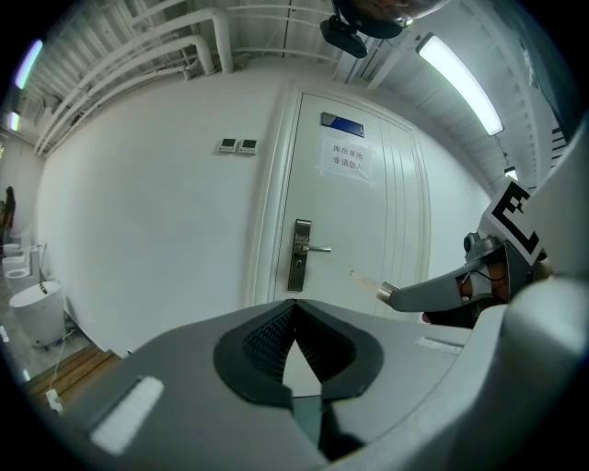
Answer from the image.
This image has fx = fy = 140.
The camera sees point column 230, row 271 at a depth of 567 mm.
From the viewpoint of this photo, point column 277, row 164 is 611 mm away.
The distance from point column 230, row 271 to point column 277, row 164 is 536 mm.
